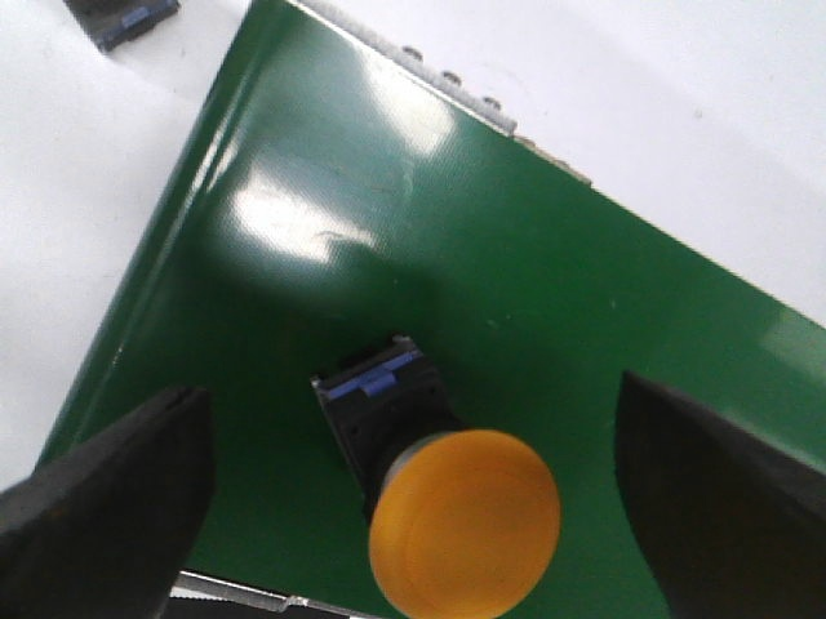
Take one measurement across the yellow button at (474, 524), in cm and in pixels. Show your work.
True size ≈ 3.8 cm
Edge pixels: (372, 524), (559, 524)
Apparent size = 559 − 372 = 187 px
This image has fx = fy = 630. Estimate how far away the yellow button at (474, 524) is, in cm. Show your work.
Distance = focal length × true size ÷ apparent size = 630 × 3.8 ÷ 187 = 12.8 cm
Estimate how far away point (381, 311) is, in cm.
18.5
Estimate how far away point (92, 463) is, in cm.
7.8
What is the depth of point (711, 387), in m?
0.226
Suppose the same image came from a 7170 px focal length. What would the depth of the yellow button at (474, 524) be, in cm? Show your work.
Distance = focal length × true size ÷ apparent size = 7170 × 3.8 ÷ 187 = 145.7 cm
